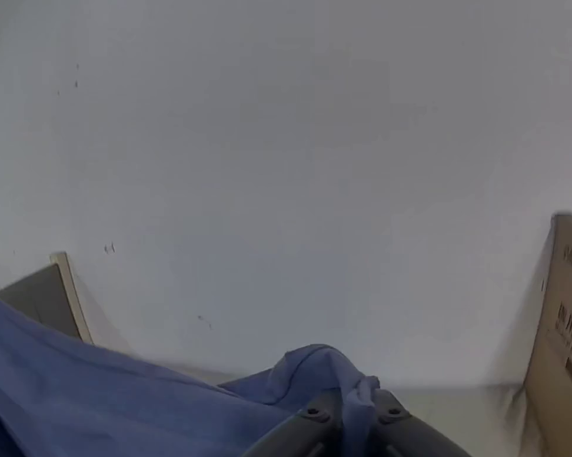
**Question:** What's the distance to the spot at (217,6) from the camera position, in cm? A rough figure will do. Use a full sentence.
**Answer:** Relative to the camera, the spot at (217,6) sits at a depth of 72 cm.

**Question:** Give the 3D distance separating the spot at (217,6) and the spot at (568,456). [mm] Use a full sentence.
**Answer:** The segment joining the spot at (217,6) and the spot at (568,456) has a length of 1266 mm.

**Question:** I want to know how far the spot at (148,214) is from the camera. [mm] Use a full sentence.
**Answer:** The distance between the lens and the spot at (148,214) is 898 mm.

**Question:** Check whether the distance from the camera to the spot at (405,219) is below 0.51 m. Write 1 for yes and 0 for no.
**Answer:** 0

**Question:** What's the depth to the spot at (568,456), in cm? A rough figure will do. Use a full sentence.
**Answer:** Relative to the camera, the spot at (568,456) sits at a depth of 37 cm.

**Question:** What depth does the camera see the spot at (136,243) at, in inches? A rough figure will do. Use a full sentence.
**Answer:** From the viewpoint of this photo, the spot at (136,243) is 37 in away.

